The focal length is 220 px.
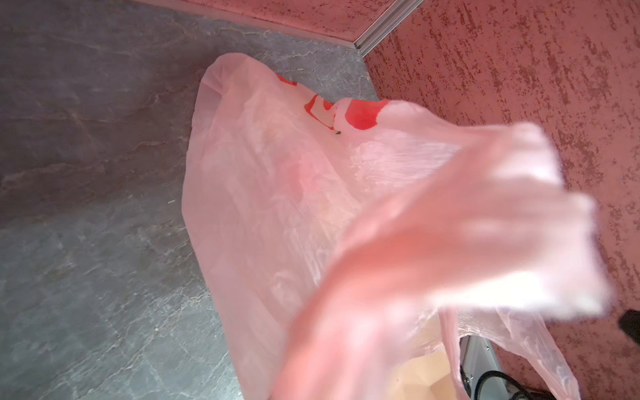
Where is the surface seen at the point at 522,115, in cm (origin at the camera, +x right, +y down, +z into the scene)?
(43.0, -16.3, 47.1)

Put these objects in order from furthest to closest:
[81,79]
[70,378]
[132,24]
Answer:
[132,24]
[81,79]
[70,378]

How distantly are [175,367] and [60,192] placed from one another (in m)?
0.165

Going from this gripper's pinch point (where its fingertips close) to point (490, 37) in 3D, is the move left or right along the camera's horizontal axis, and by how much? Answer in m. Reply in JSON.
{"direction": "right", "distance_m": 0.362}

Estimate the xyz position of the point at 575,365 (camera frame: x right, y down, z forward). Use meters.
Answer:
(0.621, 0.374, 0.538)

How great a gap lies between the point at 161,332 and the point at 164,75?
24.7 centimetres

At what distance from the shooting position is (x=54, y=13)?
0.202 metres

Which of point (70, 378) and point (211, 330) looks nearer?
point (70, 378)

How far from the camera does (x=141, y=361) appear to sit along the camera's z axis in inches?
7.23

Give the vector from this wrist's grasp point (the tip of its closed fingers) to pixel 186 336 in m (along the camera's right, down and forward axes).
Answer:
(-0.120, 0.068, 0.112)

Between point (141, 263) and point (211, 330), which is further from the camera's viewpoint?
point (211, 330)

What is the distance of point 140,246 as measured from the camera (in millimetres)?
201

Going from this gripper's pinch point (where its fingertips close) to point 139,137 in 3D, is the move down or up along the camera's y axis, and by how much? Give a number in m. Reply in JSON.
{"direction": "up", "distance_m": 0.107}

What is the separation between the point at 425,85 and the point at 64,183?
66.5 centimetres

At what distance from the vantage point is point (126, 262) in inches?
7.57

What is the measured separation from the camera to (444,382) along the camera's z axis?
0.379m

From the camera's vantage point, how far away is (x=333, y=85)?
18.20 inches

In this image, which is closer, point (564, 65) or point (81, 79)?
point (81, 79)

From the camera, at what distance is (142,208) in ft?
0.686

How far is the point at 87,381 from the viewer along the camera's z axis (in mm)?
163

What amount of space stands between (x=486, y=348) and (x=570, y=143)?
1.758 feet

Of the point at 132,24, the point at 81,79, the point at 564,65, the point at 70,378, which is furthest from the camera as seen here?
the point at 564,65

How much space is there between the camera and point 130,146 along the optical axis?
0.215 m

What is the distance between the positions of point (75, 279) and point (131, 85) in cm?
17.5

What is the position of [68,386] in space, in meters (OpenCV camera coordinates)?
(-0.175, 0.123, 0.157)

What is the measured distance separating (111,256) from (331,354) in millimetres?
211

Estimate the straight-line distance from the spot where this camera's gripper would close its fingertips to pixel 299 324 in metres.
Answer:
0.008
